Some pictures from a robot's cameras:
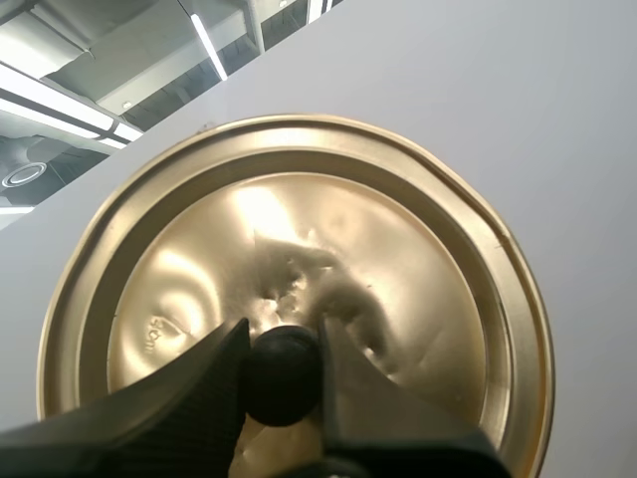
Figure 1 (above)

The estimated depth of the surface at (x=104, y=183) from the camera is 385 millimetres.
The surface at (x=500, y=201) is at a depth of 369 millimetres.
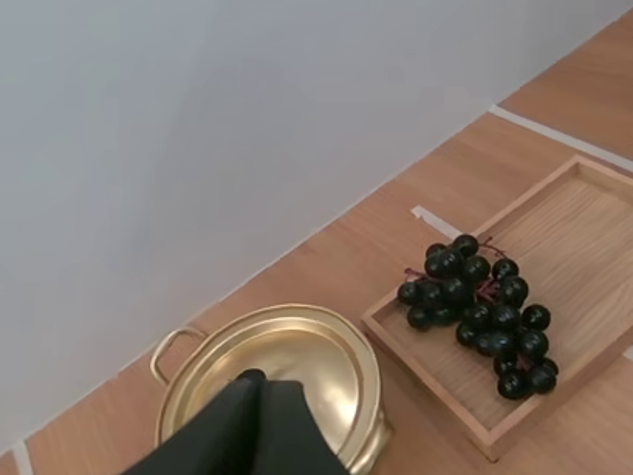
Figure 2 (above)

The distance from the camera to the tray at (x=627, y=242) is 495 millimetres.
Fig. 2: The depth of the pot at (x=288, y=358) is 449 millimetres.
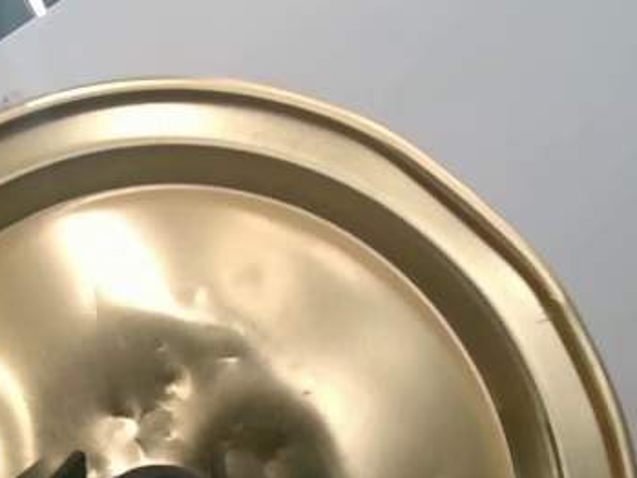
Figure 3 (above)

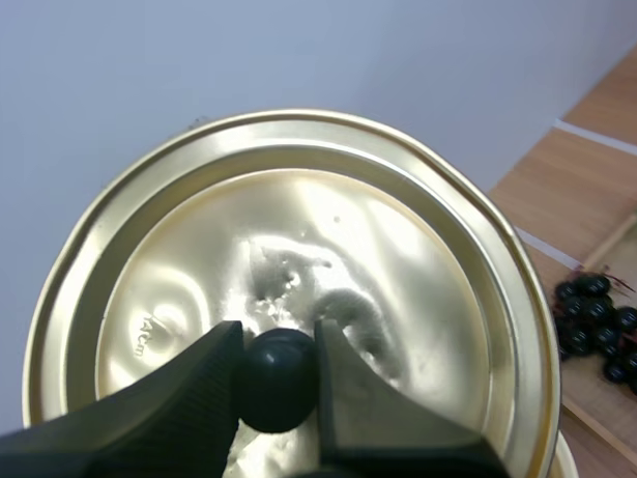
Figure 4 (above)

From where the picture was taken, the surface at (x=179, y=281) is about 148 millimetres away.
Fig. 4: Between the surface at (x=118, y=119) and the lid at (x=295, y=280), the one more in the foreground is the lid at (x=295, y=280).
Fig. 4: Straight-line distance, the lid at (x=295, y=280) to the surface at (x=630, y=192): 469 millimetres.
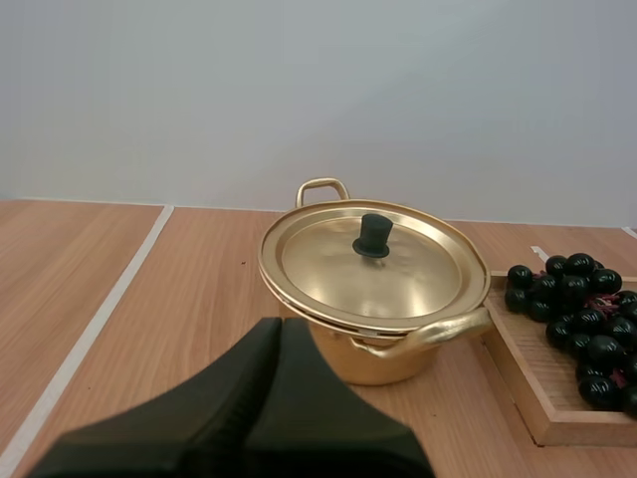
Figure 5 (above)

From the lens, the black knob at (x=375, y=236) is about 277 millimetres away.
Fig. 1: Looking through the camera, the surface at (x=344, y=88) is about 396 millimetres away.
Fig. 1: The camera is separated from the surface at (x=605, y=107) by 377 millimetres.
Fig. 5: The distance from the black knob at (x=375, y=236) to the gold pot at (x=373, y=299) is 49 millimetres.
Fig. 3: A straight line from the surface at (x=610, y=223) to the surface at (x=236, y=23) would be 227 millimetres long.
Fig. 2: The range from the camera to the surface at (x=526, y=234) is 536 millimetres.
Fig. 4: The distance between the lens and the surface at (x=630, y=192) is 444 millimetres.
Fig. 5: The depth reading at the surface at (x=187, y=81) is 412 millimetres.
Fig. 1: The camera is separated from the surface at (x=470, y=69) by 394 millimetres.
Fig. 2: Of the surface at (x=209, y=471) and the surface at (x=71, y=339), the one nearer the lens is the surface at (x=209, y=471).
